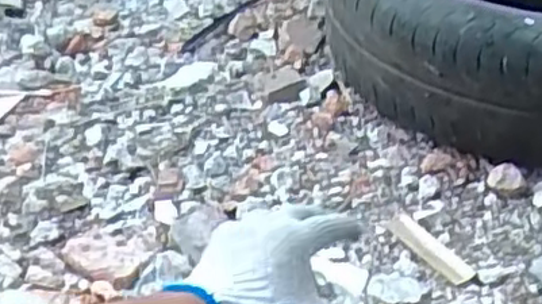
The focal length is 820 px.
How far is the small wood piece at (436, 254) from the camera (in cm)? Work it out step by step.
Edges: (391, 218), (469, 282)
Physical size: about 12.8 cm
Size in the image = sqrt((469 - 391)^2 + (282 - 218)^2) = 101 px
Distance from the camera = focal length * physical size / size in the image = 820 * 12.8 / 101 = 103.9 cm
